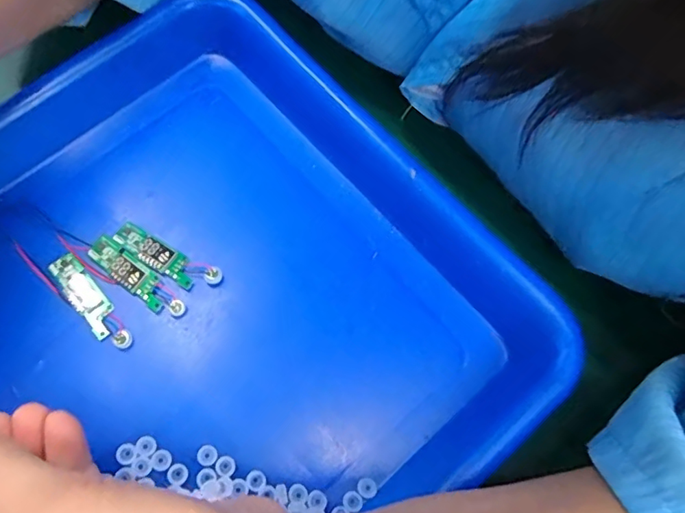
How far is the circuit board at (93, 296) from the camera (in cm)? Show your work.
Edges: (55, 259), (126, 349)
Real span ≈ 5.0 cm
Apparent span = √((126 - 55)² + (349 - 259)²) = 115 px
Focal length ≈ 520 px
Distance = focal length · real span / apparent span = 520 · 5.0 / 115 = 22.6 cm
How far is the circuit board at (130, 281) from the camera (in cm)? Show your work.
Edges: (95, 242), (180, 317)
Real span ≈ 5.0 cm
Apparent span = √((180 - 95)² + (317 - 242)²) = 113 px
Distance = focal length · real span / apparent span = 520 · 5.0 / 113 = 23.0 cm
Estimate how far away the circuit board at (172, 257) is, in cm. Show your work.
Edges: (115, 233), (216, 286)
Real span ≈ 5.1 cm
Apparent span = √((216 - 115)² + (286 - 233)²) = 114 px
Distance = focal length · real span / apparent span = 520 · 5.1 / 114 = 23.3 cm
